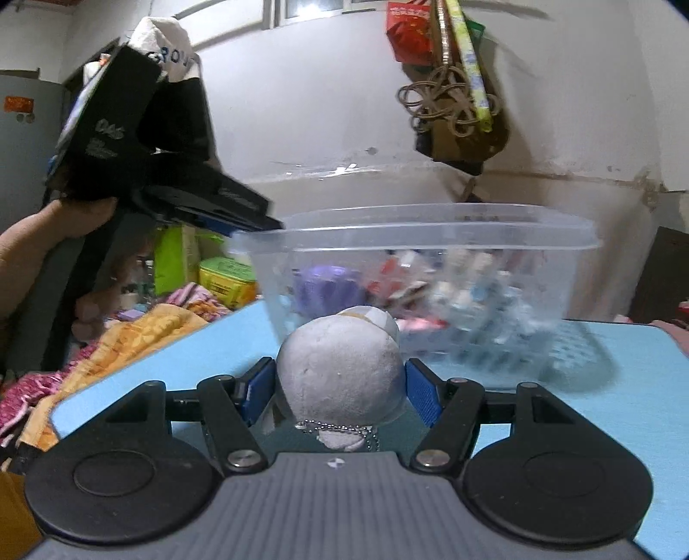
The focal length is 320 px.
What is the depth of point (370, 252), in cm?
20.1
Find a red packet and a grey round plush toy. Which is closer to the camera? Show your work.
Red packet: at (408, 28), depth ≈ 71.1 cm
Grey round plush toy: at (340, 374), depth ≈ 11.5 cm
Depths: 11.5 < 71.1
Closer to the camera: grey round plush toy
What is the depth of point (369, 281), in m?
0.21
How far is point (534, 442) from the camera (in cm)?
5.4
